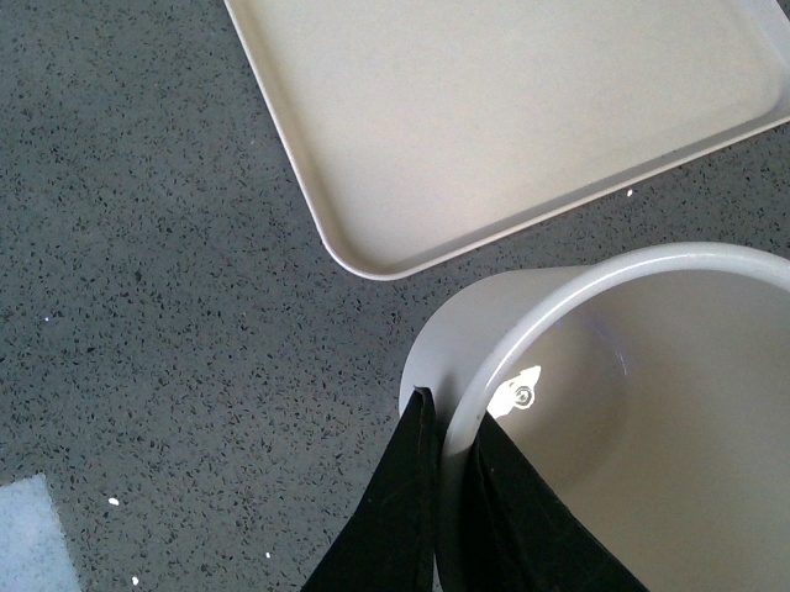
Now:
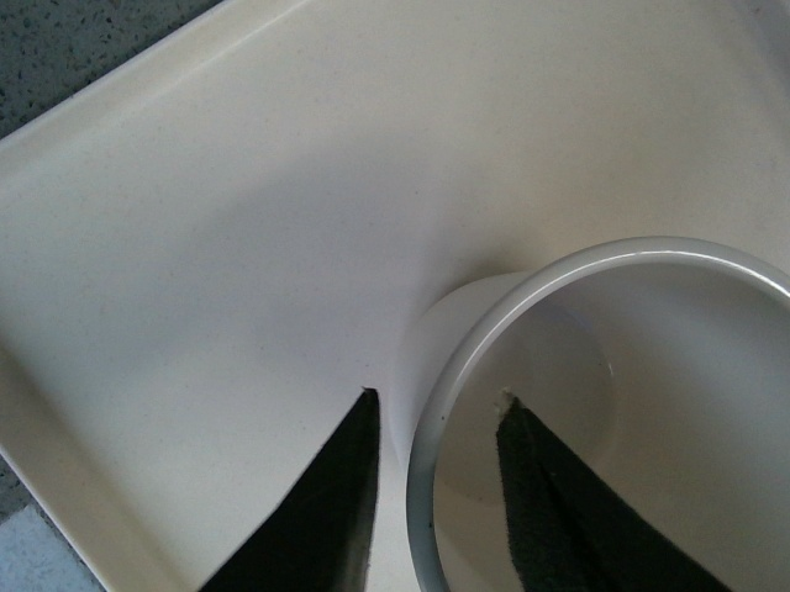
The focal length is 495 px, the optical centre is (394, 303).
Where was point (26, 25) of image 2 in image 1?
out of view
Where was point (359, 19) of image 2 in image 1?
out of view
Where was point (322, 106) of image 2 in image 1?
out of view
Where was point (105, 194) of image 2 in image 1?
out of view
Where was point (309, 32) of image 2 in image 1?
out of view
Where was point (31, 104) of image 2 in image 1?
out of view
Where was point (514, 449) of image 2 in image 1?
on the gripper
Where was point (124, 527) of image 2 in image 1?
[294, 140]
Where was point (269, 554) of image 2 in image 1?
on the gripper
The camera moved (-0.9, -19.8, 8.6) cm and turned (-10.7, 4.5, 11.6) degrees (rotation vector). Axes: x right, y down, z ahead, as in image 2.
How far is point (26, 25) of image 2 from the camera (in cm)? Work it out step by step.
Same point in image 1: out of view, so can't triangulate
Depth ~ 16.5 cm
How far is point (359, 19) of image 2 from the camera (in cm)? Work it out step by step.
Same point in image 1: out of view, so can't triangulate
Depth ~ 17.4 cm
